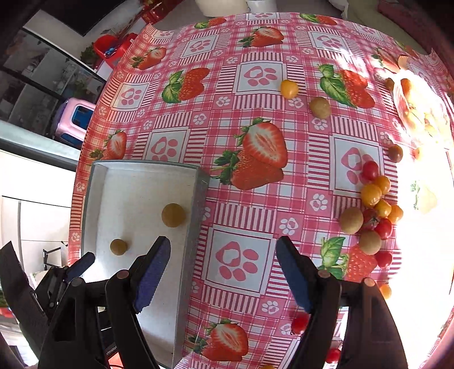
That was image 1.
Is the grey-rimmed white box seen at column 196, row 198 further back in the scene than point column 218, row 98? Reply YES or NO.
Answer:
NO
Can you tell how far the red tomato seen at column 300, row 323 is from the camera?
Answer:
13.2 centimeters
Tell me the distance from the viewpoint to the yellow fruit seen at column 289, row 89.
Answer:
16.6 centimeters
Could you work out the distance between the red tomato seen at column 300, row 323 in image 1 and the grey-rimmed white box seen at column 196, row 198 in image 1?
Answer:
17.2 centimeters
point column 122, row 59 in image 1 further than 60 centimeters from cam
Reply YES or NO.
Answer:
NO
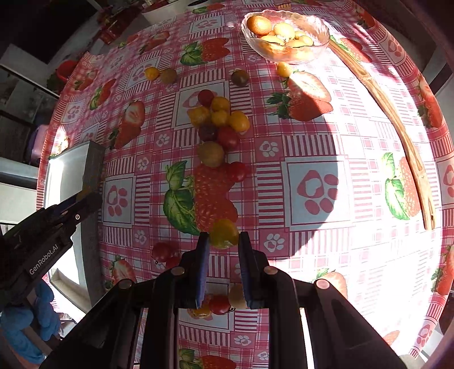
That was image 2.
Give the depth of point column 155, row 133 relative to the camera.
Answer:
20.7 centimeters
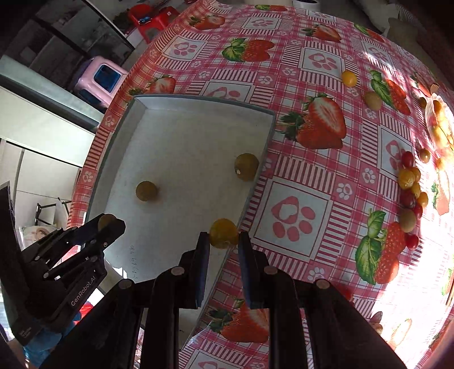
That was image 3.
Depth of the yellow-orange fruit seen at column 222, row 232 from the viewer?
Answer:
11.3 centimeters
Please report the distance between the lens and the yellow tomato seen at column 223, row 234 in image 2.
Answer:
11.3 centimeters
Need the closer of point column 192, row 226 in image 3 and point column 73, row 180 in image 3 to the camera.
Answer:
Point column 192, row 226 in image 3
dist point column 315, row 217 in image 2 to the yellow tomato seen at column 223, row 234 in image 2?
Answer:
9.4 centimeters
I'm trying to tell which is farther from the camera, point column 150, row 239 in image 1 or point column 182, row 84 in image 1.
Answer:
Point column 182, row 84 in image 1
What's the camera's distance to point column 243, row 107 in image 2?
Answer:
18.2 centimeters
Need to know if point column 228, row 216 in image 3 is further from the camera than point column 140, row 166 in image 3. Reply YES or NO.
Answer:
NO
